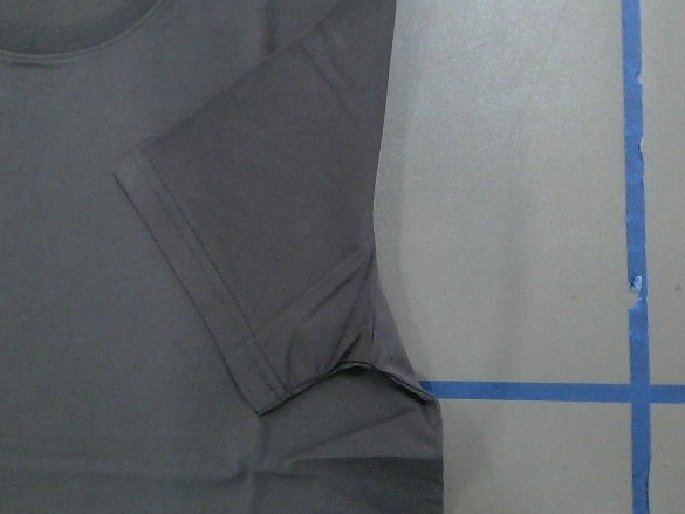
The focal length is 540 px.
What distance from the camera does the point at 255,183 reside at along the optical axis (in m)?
0.323

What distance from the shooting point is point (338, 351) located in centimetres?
30.6

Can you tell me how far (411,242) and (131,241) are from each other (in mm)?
169

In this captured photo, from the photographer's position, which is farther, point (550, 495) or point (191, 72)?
point (191, 72)

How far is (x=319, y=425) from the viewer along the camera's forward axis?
12.13 inches

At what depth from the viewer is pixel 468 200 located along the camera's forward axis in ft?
1.013

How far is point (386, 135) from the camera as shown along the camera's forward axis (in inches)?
12.50

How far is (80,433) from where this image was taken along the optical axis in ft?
1.064

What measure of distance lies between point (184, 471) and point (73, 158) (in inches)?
7.97

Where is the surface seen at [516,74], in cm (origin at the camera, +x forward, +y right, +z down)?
(31.0, 10.0, -10.5)

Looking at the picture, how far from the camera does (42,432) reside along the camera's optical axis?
327mm

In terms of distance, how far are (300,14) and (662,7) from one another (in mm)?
207

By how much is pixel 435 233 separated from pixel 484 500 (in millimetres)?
150

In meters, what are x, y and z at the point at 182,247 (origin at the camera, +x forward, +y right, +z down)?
(0.325, -0.096, -0.006)

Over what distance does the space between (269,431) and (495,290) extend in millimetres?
152

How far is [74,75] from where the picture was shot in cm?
34.3

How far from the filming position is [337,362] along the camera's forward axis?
0.306 m

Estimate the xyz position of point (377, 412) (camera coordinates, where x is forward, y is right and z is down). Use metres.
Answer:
(0.302, 0.020, 0.087)

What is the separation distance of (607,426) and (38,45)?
1.348ft

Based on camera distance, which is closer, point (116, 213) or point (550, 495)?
point (550, 495)

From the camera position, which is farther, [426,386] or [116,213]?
[116,213]
